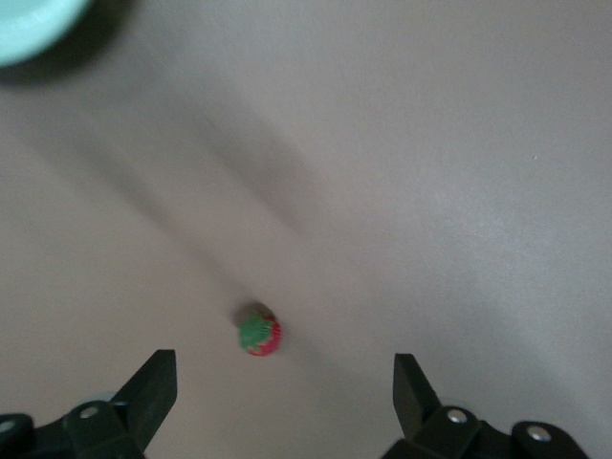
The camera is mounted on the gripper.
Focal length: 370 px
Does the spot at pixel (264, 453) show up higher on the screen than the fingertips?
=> Nope
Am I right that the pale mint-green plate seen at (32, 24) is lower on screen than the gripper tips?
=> Nope
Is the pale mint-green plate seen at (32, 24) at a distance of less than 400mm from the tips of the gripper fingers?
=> Yep
